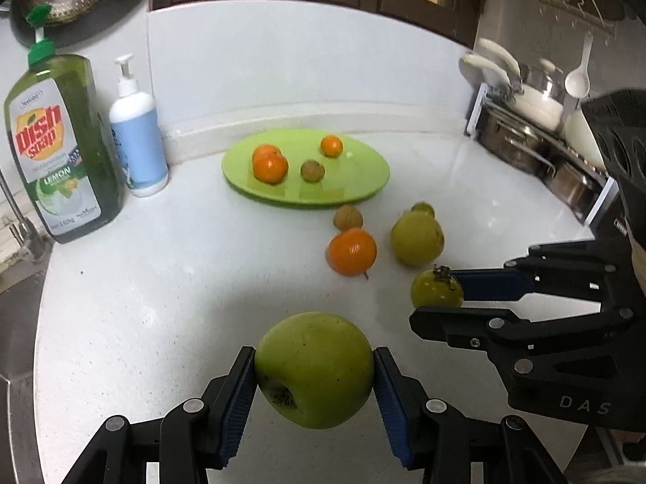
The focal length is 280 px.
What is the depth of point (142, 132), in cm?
23.8
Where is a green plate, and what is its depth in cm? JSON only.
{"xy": [354, 178], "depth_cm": 33.6}
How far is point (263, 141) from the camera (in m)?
0.377
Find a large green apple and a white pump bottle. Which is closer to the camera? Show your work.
Large green apple: at (315, 369), depth ≈ 9.2 cm
White pump bottle: at (138, 129), depth ≈ 23.2 cm
Depths: 9.2 < 23.2
Closer to the camera: large green apple
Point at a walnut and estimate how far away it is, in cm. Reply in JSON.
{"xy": [348, 218], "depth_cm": 26.3}
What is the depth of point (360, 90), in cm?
42.0
